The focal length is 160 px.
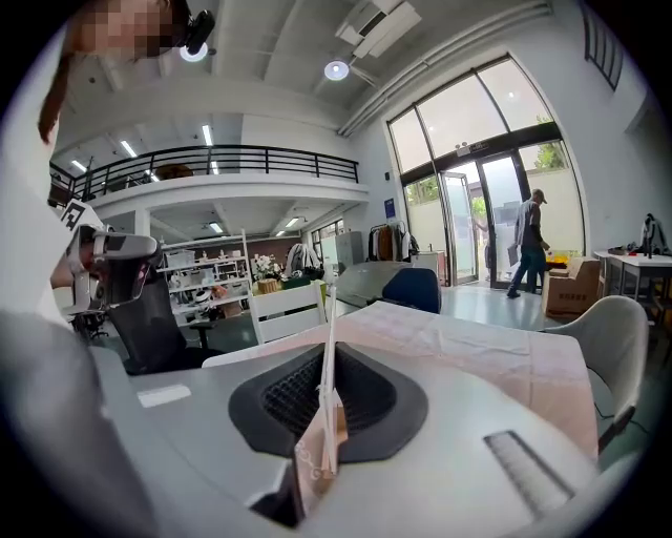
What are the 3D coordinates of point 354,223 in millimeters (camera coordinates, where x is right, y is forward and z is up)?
(602, 5003, 1384)

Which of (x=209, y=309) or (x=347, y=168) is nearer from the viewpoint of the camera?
(x=209, y=309)

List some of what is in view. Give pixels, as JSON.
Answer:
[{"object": "card", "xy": [319, 447]}]

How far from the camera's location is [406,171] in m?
3.389

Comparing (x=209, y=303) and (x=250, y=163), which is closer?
(x=209, y=303)

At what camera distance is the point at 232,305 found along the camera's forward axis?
321.6 centimetres

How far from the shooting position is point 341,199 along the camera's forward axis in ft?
12.799

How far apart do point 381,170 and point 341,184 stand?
44.68 inches

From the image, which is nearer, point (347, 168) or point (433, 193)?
point (433, 193)

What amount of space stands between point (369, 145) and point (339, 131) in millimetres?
1090

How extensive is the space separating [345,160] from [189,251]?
4.599m

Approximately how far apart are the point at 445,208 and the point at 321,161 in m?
3.241

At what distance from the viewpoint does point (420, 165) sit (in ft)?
10.019

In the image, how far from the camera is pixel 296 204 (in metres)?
4.045

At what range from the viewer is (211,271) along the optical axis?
2.757 m

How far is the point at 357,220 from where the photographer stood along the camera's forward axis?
15.890 ft

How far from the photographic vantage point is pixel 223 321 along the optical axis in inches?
110.90

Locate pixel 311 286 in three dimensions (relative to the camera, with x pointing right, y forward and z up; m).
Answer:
(-0.127, 0.815, -0.105)
